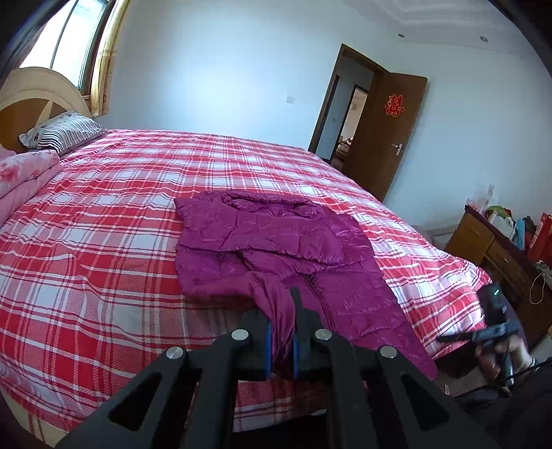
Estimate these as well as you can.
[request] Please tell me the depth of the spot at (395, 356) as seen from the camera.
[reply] 0.07 metres.
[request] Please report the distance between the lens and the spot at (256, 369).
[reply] 0.07 metres.
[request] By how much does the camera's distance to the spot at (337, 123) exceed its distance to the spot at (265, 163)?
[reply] 3.03 metres.
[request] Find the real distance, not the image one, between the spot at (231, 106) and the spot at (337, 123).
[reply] 2.85 metres.
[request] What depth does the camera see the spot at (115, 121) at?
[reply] 1.53 metres.
